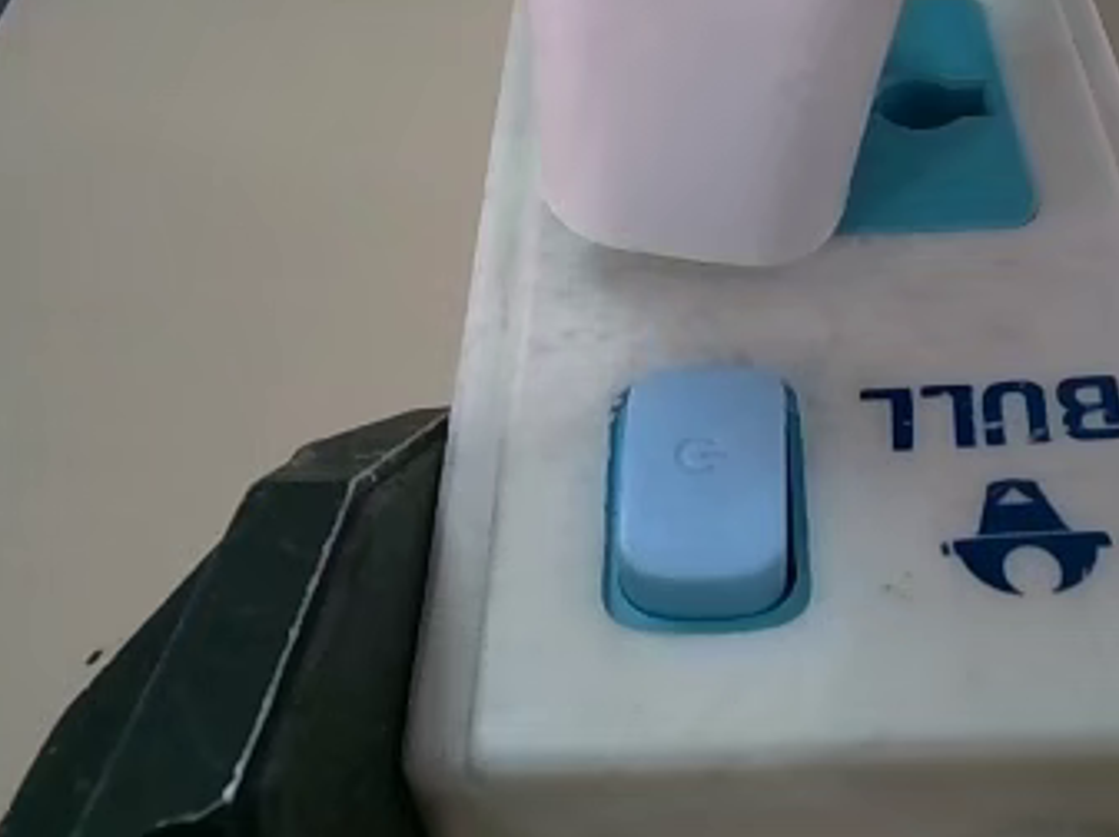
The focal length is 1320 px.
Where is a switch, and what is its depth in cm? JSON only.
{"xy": [705, 463], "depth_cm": 8.4}
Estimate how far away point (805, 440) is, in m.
0.088
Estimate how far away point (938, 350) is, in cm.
9.3
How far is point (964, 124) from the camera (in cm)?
10.9
